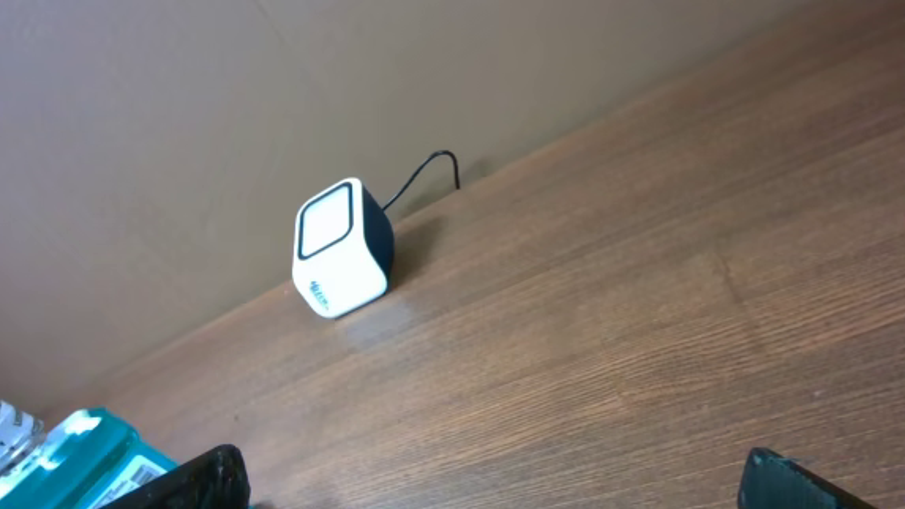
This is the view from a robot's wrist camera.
Prompt: What about the blue mouthwash bottle, within 14 cm of the jaw tips? Reply YES or NO.
Response: NO.

